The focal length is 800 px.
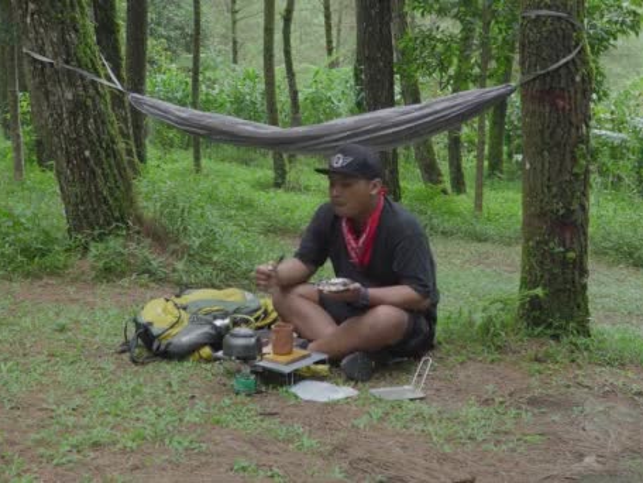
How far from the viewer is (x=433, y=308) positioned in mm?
3564

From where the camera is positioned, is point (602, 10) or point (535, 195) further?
point (602, 10)

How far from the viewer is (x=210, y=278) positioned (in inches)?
202

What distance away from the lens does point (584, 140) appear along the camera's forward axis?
3646 mm

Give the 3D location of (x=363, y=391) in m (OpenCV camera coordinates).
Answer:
(0.17, 0.61, 3.22)

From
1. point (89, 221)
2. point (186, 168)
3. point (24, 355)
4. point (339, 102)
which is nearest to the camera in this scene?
point (24, 355)

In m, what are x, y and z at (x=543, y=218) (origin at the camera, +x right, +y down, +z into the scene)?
(1.02, -0.11, 3.69)

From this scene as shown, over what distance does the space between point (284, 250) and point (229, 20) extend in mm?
16045

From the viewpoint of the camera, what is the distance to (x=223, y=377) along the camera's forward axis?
10.9 ft

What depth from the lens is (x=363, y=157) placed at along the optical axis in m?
3.35

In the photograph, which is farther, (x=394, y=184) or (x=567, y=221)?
(x=394, y=184)

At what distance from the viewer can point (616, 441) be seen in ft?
9.10

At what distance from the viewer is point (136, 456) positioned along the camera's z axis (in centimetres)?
248

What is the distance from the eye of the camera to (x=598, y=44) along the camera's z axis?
7.98 m

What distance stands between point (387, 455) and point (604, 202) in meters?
8.14

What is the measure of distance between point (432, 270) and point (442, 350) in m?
0.50

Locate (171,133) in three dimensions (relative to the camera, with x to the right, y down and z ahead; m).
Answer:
(-2.55, -1.83, 13.44)

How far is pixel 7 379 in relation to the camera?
10.5ft

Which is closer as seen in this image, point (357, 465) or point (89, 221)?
point (357, 465)

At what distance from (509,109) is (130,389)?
39.1ft

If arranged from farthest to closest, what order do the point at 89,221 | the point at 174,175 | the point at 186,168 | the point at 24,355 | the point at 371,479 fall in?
the point at 186,168
the point at 174,175
the point at 89,221
the point at 24,355
the point at 371,479

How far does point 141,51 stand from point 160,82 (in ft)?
21.8

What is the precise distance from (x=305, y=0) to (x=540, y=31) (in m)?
22.2
